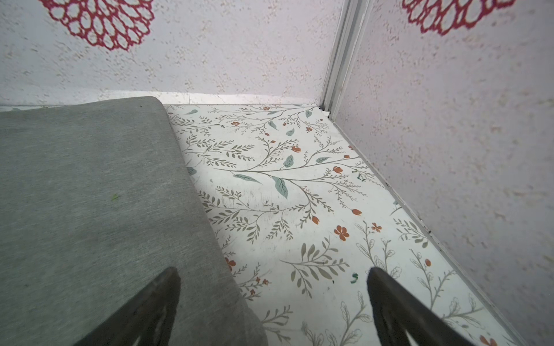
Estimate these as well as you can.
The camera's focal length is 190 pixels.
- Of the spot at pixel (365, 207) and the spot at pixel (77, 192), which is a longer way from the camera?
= spot at pixel (365, 207)
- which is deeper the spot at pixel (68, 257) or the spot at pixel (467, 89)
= spot at pixel (467, 89)
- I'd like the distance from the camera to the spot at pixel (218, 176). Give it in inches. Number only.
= 10.4
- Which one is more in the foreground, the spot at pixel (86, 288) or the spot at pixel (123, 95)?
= spot at pixel (86, 288)
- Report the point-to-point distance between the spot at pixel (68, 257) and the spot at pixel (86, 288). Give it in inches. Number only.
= 1.2
